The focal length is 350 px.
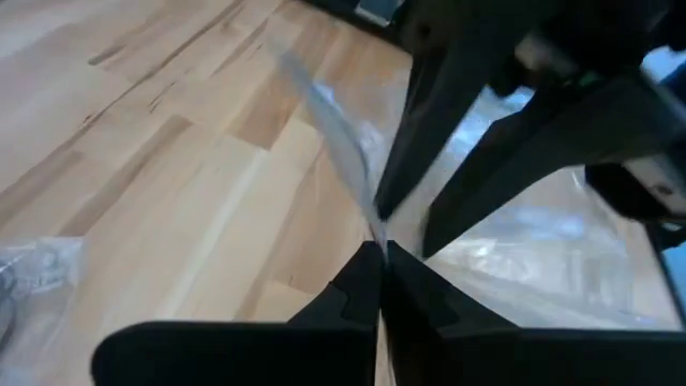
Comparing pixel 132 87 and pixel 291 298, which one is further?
pixel 132 87

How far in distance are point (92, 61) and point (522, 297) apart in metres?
0.436

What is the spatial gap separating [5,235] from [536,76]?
29.5 cm

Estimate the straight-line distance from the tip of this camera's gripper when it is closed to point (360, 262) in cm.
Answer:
2.6

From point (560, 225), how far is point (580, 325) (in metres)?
0.115

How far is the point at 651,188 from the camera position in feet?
0.446

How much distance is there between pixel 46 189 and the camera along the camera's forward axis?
0.753 ft

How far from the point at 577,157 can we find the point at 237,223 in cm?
21.9

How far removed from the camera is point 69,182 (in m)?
0.236

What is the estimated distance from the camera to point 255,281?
0.240m

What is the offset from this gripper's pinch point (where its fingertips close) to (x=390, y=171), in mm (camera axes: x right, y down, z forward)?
(4, -27, 2)

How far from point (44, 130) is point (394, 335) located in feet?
0.986

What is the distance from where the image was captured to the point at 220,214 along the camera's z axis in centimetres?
26.0

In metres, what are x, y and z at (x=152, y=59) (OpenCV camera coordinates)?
(-0.185, -0.130, 0.328)

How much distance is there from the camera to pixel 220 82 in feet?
1.115

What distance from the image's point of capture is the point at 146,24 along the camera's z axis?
13.90 inches

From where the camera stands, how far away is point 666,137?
0.104 metres

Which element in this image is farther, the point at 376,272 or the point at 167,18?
the point at 167,18

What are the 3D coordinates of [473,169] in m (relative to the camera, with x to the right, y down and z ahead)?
(0.042, -0.009, 0.116)

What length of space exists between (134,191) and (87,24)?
0.201 metres

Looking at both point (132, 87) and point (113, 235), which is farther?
point (132, 87)

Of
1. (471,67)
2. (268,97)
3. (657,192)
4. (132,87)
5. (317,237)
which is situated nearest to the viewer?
(471,67)

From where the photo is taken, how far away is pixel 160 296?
0.215 m

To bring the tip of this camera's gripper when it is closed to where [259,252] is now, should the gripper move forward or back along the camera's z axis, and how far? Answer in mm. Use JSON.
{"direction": "forward", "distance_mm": 143}

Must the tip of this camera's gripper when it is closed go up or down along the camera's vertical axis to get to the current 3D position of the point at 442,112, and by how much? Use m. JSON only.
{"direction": "up", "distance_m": 0.045}

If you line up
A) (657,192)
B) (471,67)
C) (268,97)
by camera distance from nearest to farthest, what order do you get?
(471,67) → (657,192) → (268,97)

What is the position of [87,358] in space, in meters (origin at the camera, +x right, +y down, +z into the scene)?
(-0.140, 0.088, 0.186)
